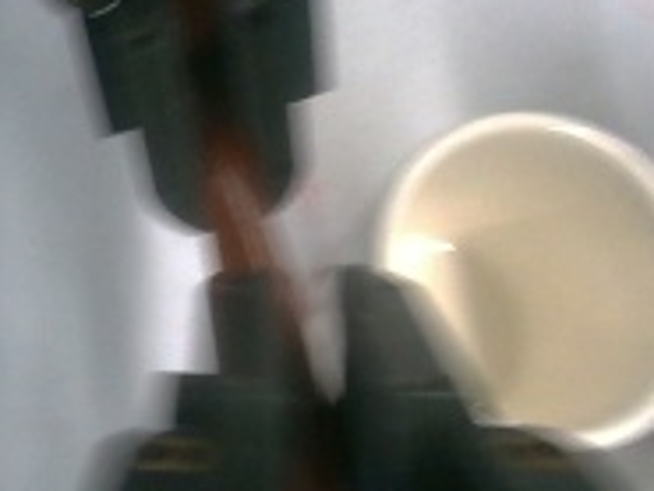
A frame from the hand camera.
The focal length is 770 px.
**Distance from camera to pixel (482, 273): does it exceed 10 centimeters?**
Yes

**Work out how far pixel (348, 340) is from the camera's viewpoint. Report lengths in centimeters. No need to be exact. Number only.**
9

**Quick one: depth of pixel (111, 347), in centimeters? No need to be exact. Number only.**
19

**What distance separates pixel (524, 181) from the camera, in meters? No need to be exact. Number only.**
0.17

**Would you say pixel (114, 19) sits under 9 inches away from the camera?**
Yes

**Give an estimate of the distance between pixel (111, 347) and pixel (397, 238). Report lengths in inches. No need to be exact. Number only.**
3

